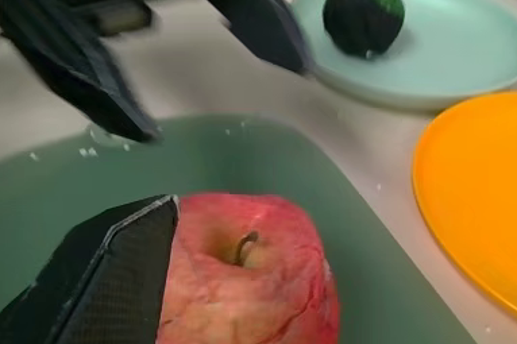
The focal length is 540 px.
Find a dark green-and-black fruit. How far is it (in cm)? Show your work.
Position in the image: (363, 14)
Edges: (321, 16), (404, 16)
Size in the image = 404 - 321 = 83 px
True size ~ 6.1 cm
Depth = focal length * true size / size in the image = 540 * 6.1 / 83 = 39.7 cm
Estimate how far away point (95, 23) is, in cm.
20.4
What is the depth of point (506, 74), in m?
0.395
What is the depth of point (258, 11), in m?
0.216
